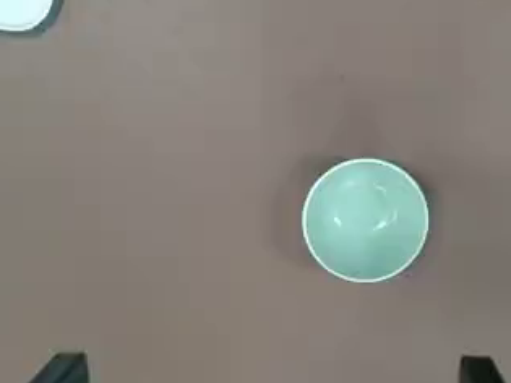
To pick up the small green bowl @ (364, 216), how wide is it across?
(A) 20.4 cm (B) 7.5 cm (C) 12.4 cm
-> C
